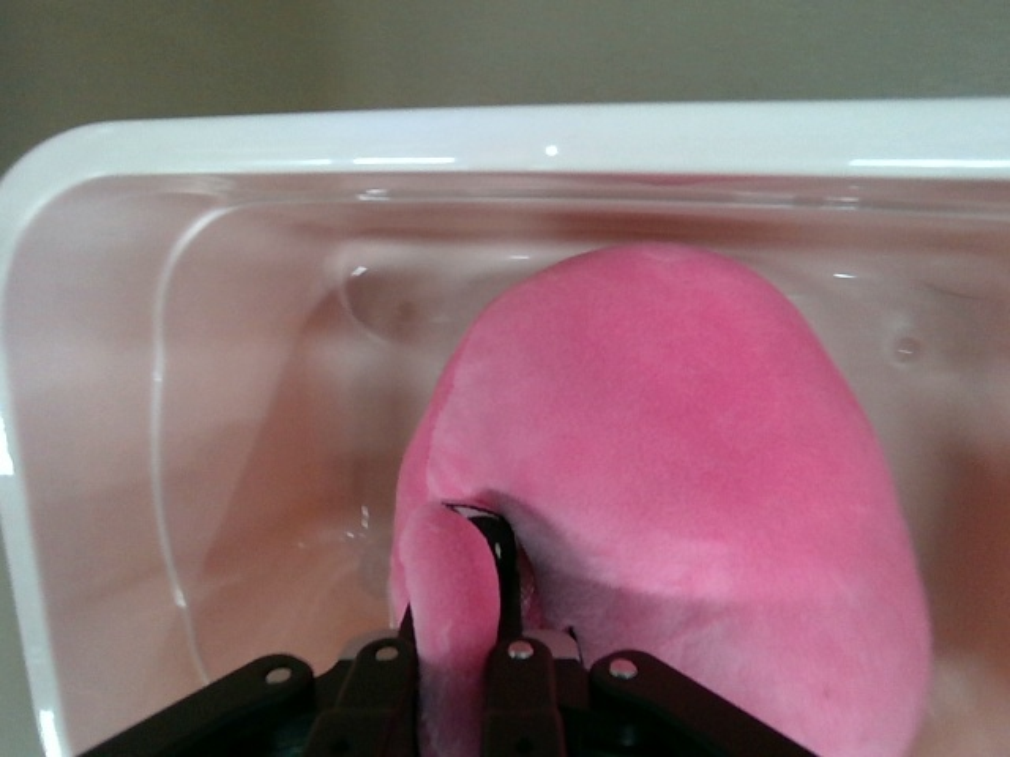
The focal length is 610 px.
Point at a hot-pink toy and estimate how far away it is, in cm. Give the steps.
Location: (674, 450)
Edges: (398, 499), (895, 499)
Size in pixels = 895 - 398 = 497 px
Physical size: about 13.1 cm
Depth = focal length * physical size / size in pixels = 610 * 13.1 / 497 = 16.1 cm
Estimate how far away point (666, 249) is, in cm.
17.9
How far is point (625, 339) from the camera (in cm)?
16.5
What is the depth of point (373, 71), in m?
0.260
